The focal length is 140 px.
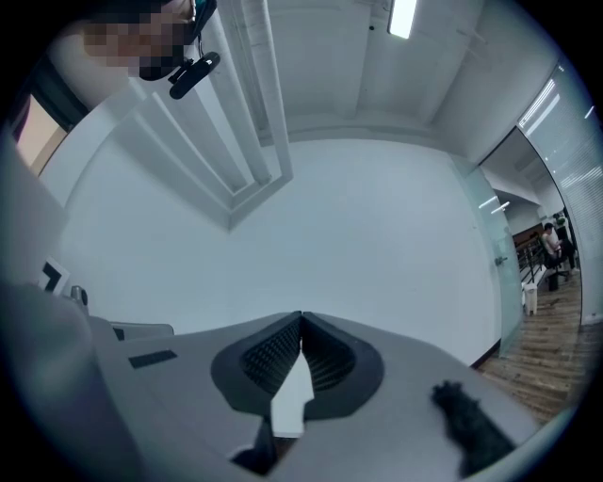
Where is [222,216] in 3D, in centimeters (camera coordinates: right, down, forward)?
(-60.1, -18.0, 98.6)

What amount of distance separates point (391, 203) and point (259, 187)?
1.088 m

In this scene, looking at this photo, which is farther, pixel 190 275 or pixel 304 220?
pixel 304 220

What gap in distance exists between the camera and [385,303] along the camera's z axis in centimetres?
80.4

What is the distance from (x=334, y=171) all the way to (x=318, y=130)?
3.105 ft

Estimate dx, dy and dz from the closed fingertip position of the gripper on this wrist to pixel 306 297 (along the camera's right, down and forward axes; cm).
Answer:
(3.3, 30.6, 75.1)

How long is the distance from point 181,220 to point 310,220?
0.793m

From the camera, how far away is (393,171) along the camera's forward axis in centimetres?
111.2

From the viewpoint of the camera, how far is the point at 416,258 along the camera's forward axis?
0.869 meters

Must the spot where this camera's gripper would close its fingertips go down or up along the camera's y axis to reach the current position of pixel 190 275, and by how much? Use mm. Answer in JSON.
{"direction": "down", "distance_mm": 130}

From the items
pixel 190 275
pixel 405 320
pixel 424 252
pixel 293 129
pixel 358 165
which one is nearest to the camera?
pixel 190 275

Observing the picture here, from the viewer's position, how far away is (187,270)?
61.7 centimetres

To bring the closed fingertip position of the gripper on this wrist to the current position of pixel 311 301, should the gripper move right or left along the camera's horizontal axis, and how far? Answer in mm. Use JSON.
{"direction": "right", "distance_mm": 62}

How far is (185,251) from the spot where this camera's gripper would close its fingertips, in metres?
0.780

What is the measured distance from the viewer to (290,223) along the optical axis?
1014 millimetres

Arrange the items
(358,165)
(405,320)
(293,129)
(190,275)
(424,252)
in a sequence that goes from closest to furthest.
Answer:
(190,275) → (405,320) → (424,252) → (358,165) → (293,129)

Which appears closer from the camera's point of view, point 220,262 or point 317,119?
point 220,262

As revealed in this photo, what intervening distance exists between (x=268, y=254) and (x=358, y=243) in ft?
2.024

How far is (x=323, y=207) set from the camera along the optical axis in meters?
1.037

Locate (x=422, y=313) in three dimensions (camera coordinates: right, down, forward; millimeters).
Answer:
(829, 500, 750)

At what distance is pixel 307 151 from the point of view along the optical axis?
124.2 centimetres

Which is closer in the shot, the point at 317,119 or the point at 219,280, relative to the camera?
the point at 219,280

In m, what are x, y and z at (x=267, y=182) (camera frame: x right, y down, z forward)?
(-0.299, -0.497, 1.135)

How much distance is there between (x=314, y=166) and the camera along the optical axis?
3.845ft

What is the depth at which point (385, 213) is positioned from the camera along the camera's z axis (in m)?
0.991

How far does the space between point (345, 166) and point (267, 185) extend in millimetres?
706

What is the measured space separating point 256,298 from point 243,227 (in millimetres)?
529
